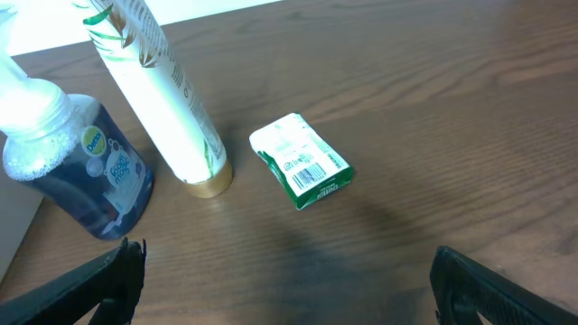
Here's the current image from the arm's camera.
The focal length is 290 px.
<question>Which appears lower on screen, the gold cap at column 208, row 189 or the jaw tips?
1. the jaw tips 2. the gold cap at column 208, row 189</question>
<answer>1</answer>
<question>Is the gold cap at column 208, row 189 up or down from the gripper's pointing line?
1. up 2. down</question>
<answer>2</answer>
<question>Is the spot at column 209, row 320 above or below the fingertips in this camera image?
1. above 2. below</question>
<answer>2</answer>
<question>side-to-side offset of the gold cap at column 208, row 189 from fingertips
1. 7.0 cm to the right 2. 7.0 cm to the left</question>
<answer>2</answer>
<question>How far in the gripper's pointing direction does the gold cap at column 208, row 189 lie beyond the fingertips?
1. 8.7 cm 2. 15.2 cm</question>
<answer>2</answer>
